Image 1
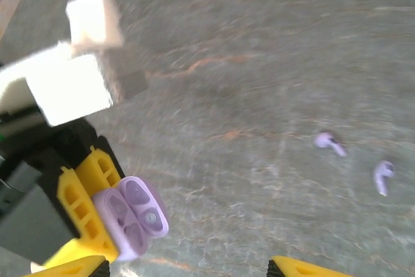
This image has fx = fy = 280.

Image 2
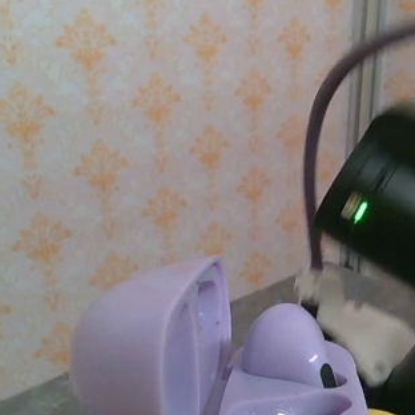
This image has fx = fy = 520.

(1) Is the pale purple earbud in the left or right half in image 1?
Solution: right
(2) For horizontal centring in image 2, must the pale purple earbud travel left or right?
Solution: left
